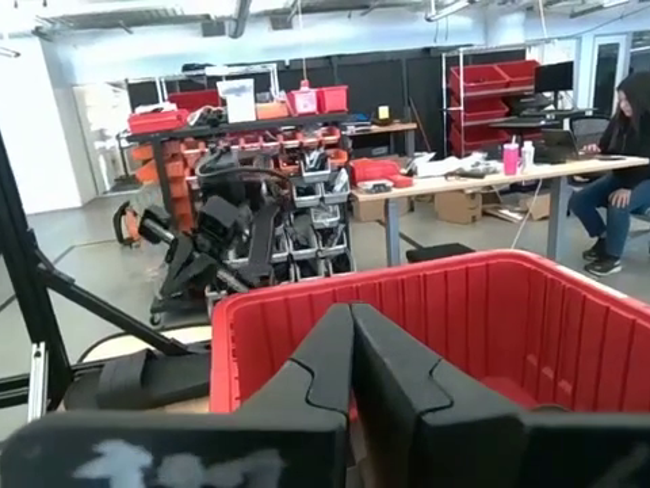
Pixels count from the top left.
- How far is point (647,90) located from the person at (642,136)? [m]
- 0.30 m
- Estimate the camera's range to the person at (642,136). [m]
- 2.76 m
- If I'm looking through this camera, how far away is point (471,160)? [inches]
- 107 in
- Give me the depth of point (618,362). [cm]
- 47 cm
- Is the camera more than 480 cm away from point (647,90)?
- No
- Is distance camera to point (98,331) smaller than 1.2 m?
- No
